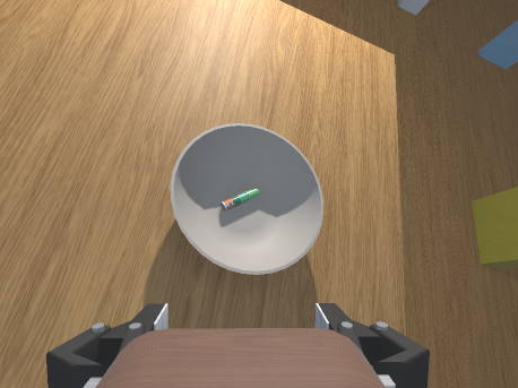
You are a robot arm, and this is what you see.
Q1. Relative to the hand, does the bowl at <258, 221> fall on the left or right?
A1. Right.

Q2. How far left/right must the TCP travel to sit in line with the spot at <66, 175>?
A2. Left: 16.6 cm.

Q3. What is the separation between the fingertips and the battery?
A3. Around 16.5 cm.

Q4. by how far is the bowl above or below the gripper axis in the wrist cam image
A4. Up: 2.1 cm.

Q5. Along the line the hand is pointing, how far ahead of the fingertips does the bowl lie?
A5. Around 16.5 cm.

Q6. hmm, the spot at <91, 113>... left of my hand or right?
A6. Left.

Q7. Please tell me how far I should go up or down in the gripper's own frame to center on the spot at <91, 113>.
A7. Up: 13.5 cm.

